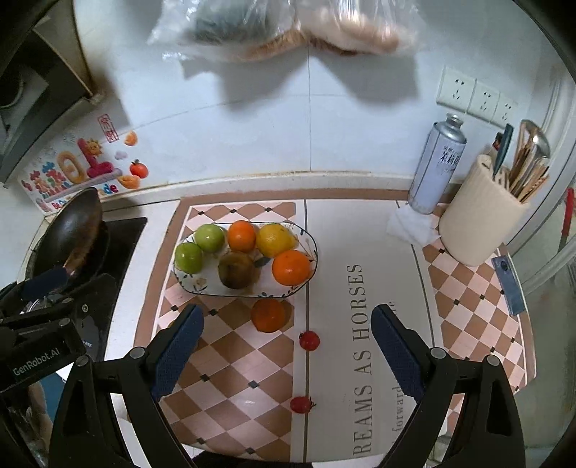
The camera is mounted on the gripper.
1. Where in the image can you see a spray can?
(437,166)
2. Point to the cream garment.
I can't find the cream garment in this picture.
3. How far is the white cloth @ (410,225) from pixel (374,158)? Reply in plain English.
The distance separating the white cloth @ (410,225) and pixel (374,158) is roughly 6.7 inches.
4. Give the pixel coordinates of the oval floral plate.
(201,286)
